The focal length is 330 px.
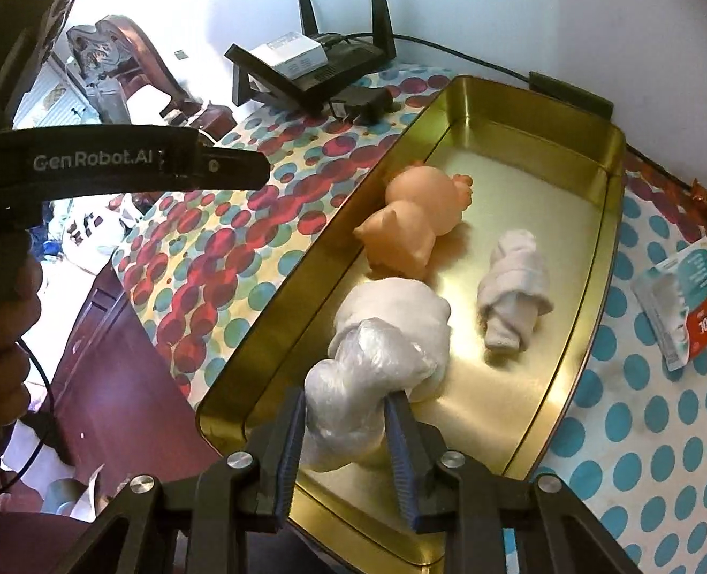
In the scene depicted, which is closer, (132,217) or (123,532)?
(123,532)

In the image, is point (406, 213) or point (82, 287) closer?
point (406, 213)

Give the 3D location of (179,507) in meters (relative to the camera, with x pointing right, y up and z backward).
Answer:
(-0.041, -0.052, -0.057)

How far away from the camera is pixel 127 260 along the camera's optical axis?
309 mm

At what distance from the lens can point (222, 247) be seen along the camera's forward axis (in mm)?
270

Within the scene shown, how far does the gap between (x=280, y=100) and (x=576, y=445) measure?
1.284 feet

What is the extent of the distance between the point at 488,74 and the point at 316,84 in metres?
0.19

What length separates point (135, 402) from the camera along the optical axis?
98.6 centimetres

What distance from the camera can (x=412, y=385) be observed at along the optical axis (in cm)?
11.6

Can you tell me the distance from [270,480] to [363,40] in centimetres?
45.2

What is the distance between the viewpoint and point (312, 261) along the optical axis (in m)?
0.18

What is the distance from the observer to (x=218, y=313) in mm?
240

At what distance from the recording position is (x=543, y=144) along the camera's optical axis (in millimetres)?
230

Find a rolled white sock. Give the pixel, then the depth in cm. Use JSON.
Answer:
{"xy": [510, 288], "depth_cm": 14.1}

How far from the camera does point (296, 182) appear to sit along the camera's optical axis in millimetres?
283

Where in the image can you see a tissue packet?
(686,304)

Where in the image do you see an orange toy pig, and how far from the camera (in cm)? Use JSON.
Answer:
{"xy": [413, 218], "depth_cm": 17.5}

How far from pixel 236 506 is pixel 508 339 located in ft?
0.45

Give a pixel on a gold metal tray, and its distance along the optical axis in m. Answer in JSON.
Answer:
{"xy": [601, 229], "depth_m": 0.184}

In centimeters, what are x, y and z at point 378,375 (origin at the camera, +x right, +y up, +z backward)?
(0.9, -3.0, -11.1)
